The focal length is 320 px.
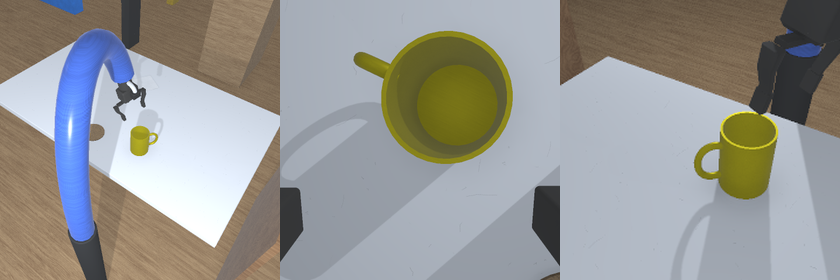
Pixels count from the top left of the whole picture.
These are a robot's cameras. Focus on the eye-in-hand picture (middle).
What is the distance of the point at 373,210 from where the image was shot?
0.947ft

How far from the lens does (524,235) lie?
0.27 meters

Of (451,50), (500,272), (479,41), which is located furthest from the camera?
(500,272)

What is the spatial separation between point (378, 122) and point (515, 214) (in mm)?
142

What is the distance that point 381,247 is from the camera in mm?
290

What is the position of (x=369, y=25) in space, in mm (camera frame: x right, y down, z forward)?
(-44, -100, 278)

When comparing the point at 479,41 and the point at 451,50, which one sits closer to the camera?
the point at 479,41

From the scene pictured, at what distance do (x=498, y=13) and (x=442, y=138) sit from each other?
111 millimetres

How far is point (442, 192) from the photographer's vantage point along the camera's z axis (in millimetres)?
276

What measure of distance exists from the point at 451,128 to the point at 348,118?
3.65 inches

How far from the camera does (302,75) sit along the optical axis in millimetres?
293

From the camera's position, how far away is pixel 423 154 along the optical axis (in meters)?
0.18

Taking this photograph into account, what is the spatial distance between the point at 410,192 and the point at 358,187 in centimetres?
4.8

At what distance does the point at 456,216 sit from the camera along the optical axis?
27.5 cm

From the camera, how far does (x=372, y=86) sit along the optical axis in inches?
11.08

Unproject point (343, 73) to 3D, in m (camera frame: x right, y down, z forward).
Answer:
(-0.068, -0.059, 0.286)
